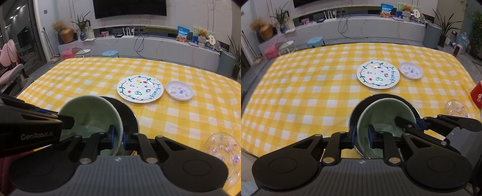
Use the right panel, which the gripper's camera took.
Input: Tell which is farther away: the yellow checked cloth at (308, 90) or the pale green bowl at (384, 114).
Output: yellow checked cloth
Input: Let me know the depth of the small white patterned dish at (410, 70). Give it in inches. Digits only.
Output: 16.0
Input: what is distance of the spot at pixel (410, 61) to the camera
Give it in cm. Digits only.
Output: 44.8
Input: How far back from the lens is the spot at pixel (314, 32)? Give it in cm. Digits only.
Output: 142.7
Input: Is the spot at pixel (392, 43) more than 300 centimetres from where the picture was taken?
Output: No
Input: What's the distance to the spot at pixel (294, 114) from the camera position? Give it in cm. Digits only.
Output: 30.3
